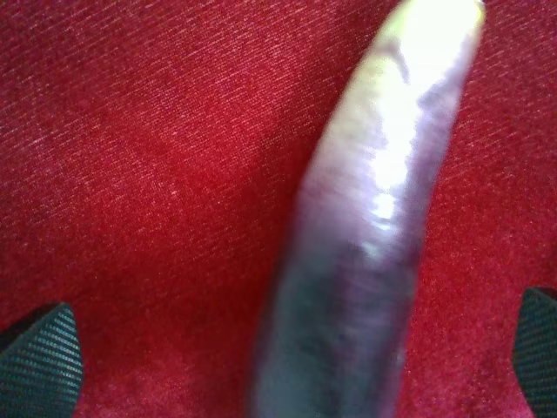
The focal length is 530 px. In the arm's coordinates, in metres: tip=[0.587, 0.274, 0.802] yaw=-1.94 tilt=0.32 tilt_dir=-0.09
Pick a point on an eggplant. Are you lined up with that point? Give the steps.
Eggplant: pixel (383, 200)
Where the gripper would land: (305, 288)
Error right in the image: about 0.023 m
Error up in the image: about 0.026 m
Image right, in the arm's axes = (cos(yaw), sin(yaw)) = (cos(-1.94), sin(-1.94)) = (-0.361, -0.933)
Image up, in the arm's axes = (-sin(yaw), cos(yaw)) = (0.933, -0.361)
Move = error right * image right + error up * image up = 0.023 * (-0.361, -0.933) + 0.026 * (0.933, -0.361) = (0.016, -0.031) m
Goal = tip + move = (0.587, 0.274) + (0.016, -0.031) = (0.603, 0.243) m
Length of the move = sqrt(0.016^2 + (-0.031)^2) = 0.035 m
Lined up (within 0.02 m)? 0.035 >= 0.02, so no
